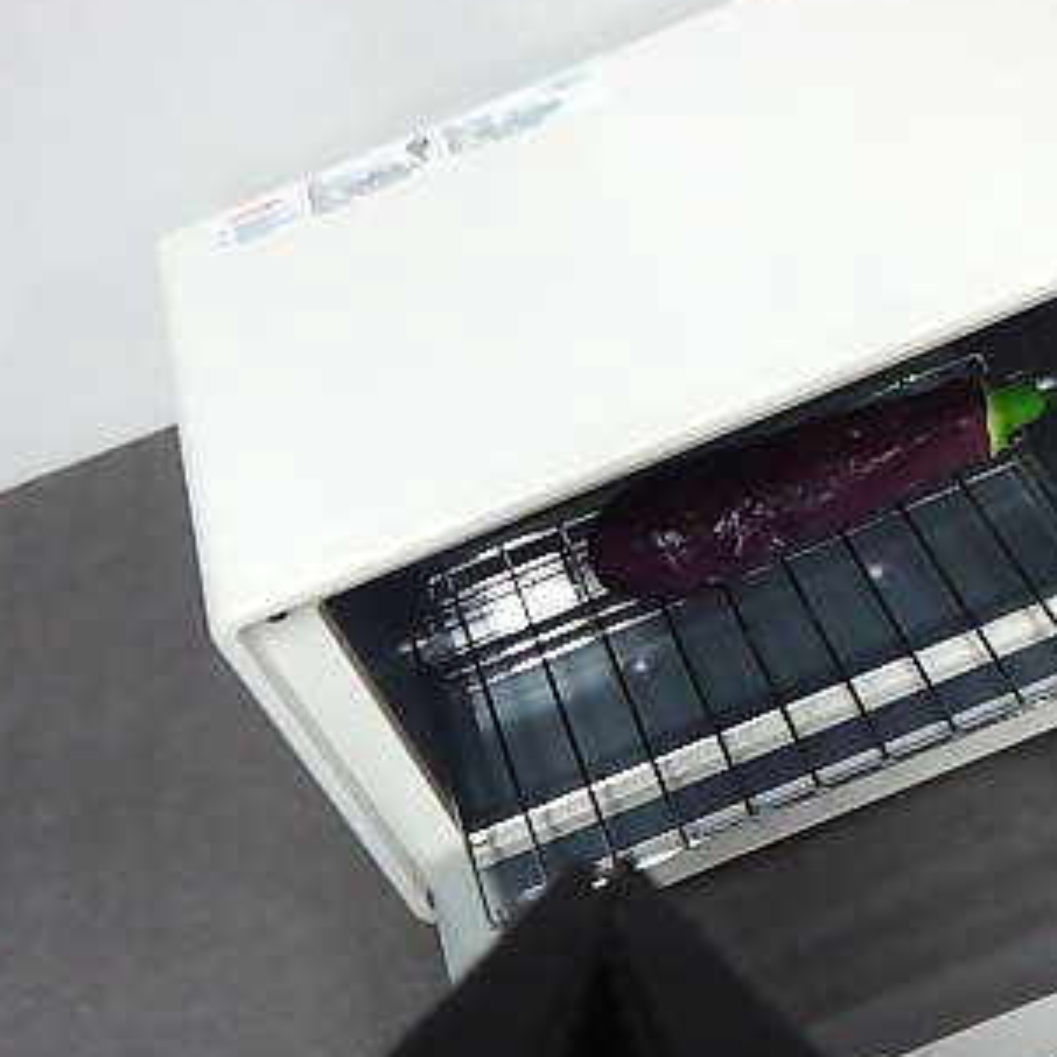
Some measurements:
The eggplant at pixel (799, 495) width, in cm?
About 3.9 cm

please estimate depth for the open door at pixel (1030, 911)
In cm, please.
About 54.3 cm

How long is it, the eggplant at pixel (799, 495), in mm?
About 170 mm

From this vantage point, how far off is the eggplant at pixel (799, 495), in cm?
About 53.8 cm

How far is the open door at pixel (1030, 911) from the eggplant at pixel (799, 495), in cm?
About 16.3 cm

